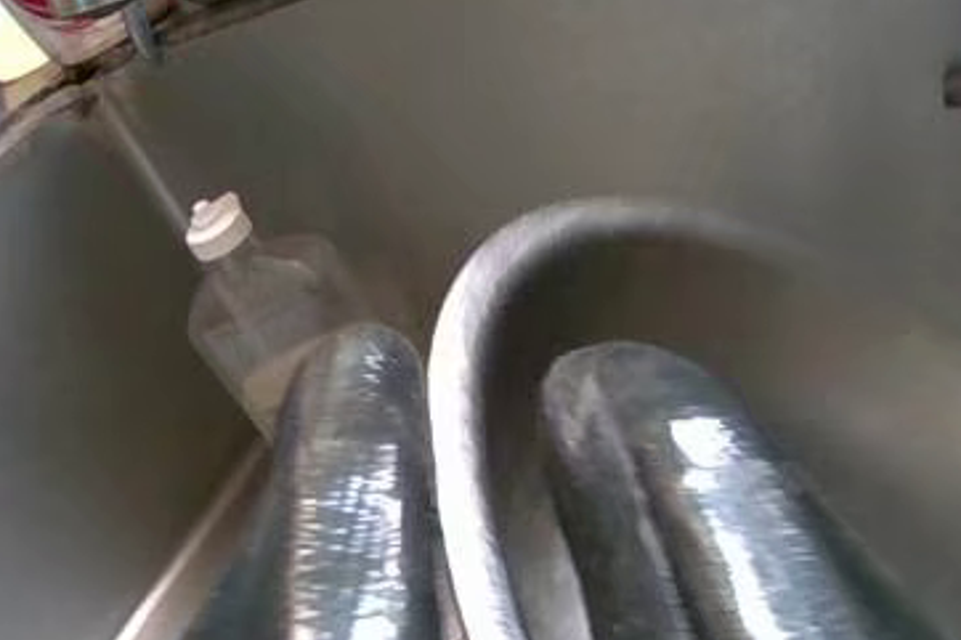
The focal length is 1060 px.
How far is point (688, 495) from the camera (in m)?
0.071
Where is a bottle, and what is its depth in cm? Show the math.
Pixel: (274, 298)
Endpoints: (205, 357), (300, 236)
Span in the image = sqrt((300 - 205)**2 + (357 - 236)**2) = 154 px
Real span ~ 7.3 cm
Depth = focal length * real span / span in the image = 1060 * 7.3 / 154 = 50.2 cm
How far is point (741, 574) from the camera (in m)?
0.064
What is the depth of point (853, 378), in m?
0.199
